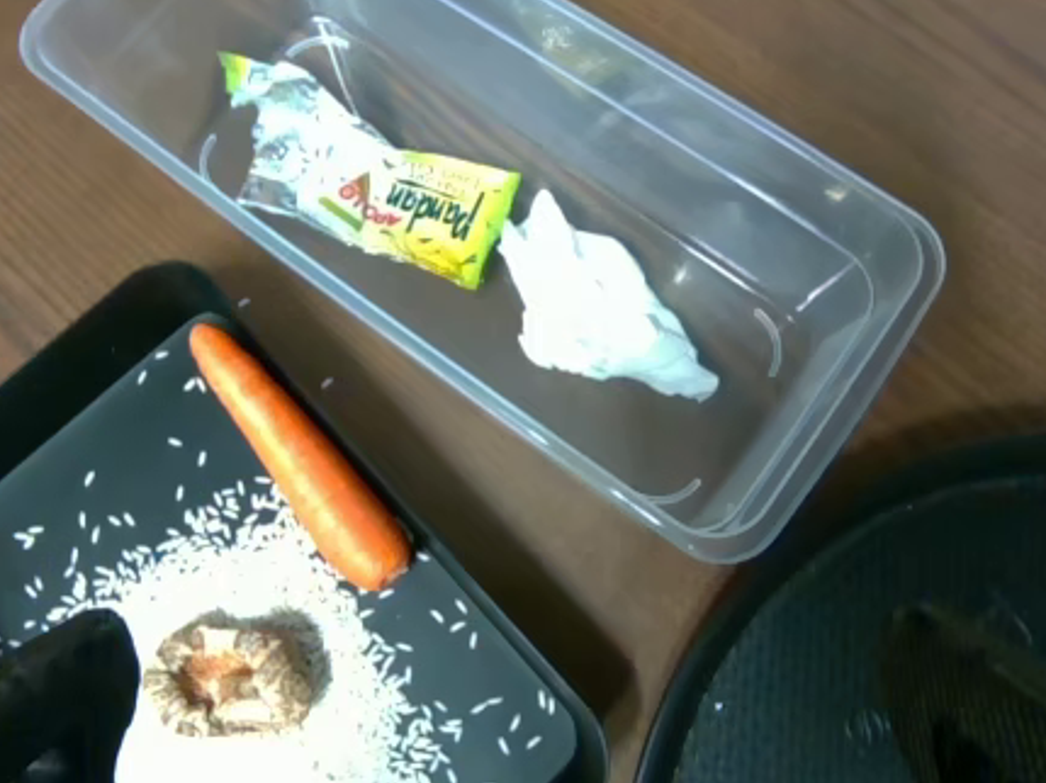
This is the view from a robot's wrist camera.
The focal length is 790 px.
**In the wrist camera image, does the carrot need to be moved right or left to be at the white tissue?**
right

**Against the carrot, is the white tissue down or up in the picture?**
up

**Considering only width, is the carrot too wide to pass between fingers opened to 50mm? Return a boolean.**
false

